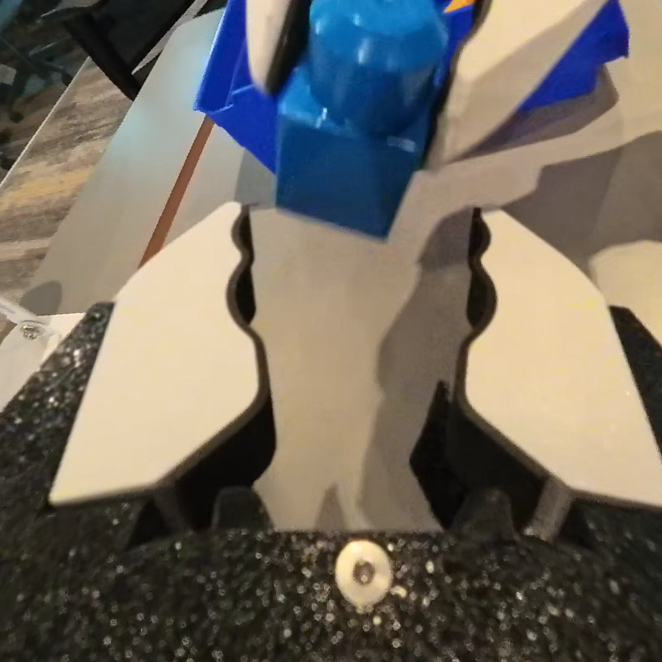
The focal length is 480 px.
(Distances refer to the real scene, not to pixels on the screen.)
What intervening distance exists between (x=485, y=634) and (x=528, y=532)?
0.087ft

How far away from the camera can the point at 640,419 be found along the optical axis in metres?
0.071

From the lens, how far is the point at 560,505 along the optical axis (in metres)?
0.066

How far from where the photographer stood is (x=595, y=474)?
6.6 centimetres

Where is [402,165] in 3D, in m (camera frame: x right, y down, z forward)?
(0.016, -0.037, 0.097)

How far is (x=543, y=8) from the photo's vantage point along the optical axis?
3.22 inches

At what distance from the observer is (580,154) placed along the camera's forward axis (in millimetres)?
291

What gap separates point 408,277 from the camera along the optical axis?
317mm

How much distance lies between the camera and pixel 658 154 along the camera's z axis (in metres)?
0.267

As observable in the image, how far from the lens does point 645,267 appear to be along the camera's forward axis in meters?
0.250

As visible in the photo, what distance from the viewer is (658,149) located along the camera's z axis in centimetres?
26.8

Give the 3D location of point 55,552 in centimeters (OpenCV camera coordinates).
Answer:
(-3.1, 2.3, 6.3)

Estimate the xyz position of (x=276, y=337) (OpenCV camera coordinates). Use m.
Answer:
(-0.036, -0.003, 0.350)
